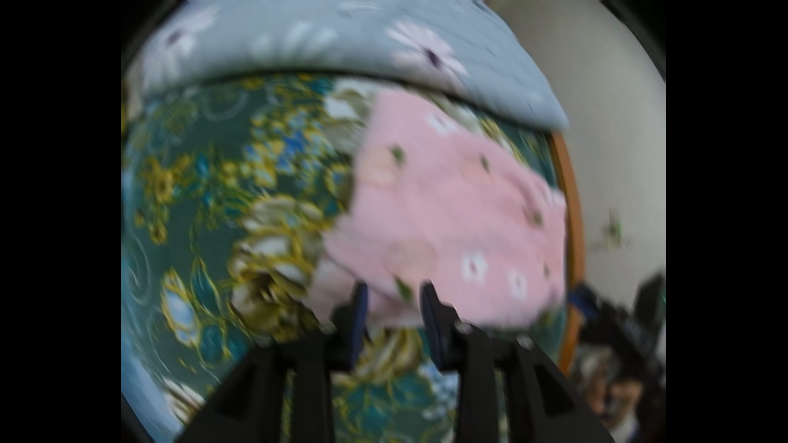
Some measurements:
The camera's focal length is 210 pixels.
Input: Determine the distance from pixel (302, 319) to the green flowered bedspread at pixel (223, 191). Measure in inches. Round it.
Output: 6 inches
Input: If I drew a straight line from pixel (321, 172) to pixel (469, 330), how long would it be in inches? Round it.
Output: 8 inches
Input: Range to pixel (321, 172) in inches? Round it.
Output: 8 inches
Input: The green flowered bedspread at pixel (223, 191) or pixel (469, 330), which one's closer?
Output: pixel (469, 330)
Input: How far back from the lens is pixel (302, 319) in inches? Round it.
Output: 7 inches
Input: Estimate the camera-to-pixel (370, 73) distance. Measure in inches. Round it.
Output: 9 inches
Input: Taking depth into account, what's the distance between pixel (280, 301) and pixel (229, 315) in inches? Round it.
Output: 3 inches
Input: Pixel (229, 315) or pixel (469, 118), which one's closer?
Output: pixel (229, 315)
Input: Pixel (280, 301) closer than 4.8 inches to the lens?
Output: nope
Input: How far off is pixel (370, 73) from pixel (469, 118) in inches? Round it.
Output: 6 inches
